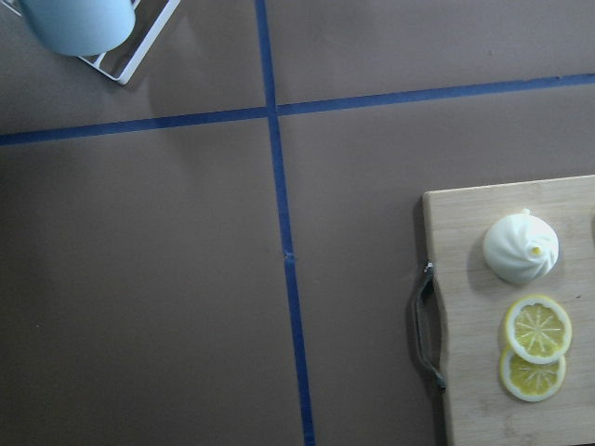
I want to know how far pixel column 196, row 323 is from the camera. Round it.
40 cm

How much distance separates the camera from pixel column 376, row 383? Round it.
40 cm

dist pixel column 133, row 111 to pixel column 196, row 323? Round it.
20 cm

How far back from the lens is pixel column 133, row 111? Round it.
40 cm

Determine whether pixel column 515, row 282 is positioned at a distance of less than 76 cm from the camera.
yes

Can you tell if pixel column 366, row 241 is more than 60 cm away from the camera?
no

